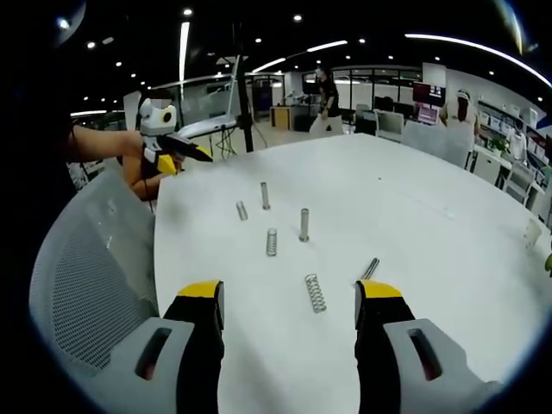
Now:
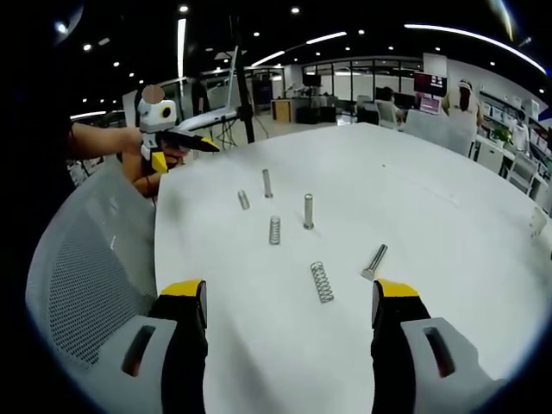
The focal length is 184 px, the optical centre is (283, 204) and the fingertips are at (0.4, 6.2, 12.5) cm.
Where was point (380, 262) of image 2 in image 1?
[372, 274]
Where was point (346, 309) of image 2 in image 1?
[338, 319]
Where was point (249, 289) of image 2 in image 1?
[247, 298]
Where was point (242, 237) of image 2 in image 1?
[240, 248]
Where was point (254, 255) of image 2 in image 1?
[252, 265]
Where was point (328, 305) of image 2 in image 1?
[321, 315]
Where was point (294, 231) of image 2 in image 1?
[290, 243]
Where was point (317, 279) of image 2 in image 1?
[311, 290]
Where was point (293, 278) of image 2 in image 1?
[289, 288]
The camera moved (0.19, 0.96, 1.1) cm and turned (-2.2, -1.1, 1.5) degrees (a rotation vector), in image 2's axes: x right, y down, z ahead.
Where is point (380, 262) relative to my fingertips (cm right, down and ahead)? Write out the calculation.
In image 1: (372, 274)
Lens distortion: too large to triangulate
Estimated depth ≈ 21.3 cm
Right of the camera ≈ 13.1 cm
Down from the camera ≈ 7.8 cm
From the fingertips = (right, down, depth) - fingertips = (13.1, 7.8, 21.3) - (0.4, 6.2, 12.5) = (12.7, 1.6, 8.8) cm
Between the fingers? no
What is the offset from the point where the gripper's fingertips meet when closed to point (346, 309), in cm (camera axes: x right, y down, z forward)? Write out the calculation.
In image 1: (338, 319)
Lens distortion: too large to triangulate
Estimated depth ≈ 16.8 cm
Right of the camera ≈ 6.9 cm
Down from the camera ≈ 11.5 cm
From the fingertips = (right, down, depth) - fingertips = (6.9, 11.5, 16.8) - (0.4, 6.2, 12.5) = (6.5, 5.3, 4.3) cm
Between the fingers? no
